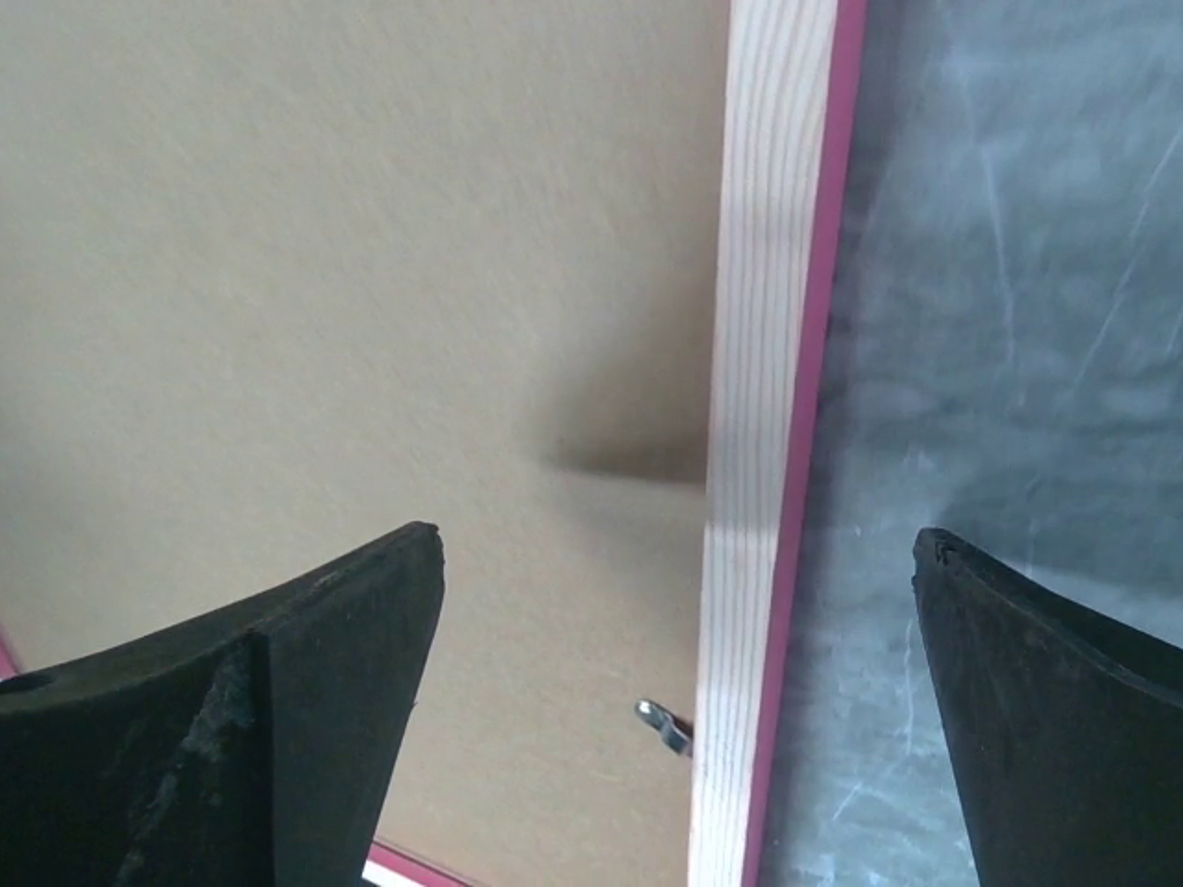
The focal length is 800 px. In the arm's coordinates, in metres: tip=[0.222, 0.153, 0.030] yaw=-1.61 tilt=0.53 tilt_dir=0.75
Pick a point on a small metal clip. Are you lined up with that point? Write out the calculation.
Small metal clip: pixel (655, 716)
Going straight down, the gripper lands at: (712, 492)
Offset right in the image ≈ -0.016 m
Offset up in the image ≈ -0.074 m
Image right, in the arm's axes = (cos(yaw), sin(yaw)) = (cos(-1.61), sin(-1.61)) = (-0.039, -0.999)
Image up, in the arm's axes = (-sin(yaw), cos(yaw)) = (0.999, -0.039)
Move = offset right · image right + offset up · image up = -0.016 · (-0.039, -0.999) + (-0.074) · (0.999, -0.039) = (-0.073, 0.019) m
Target = tip + move = (0.222, 0.153) + (-0.073, 0.019) = (0.149, 0.172) m
Distance to move = √((-0.073)² + 0.019²) = 0.075 m
Lined up (within 0.02 m)? 0.075 ≥ 0.02, so no
